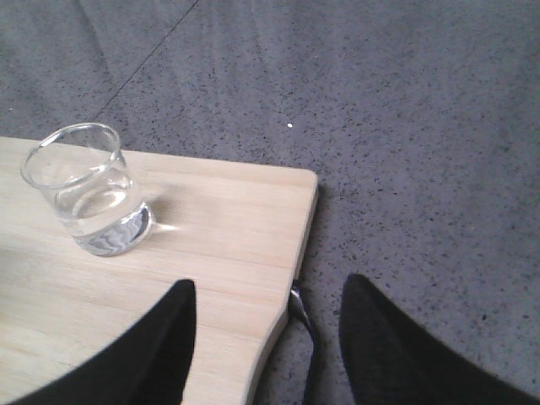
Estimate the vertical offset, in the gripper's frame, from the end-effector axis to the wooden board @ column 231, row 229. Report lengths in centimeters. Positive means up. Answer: -3.2
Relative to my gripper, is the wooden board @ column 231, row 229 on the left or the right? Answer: left
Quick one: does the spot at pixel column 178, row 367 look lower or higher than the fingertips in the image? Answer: lower
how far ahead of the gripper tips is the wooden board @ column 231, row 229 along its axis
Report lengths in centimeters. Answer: 11.6
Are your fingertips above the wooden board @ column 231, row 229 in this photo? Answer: no
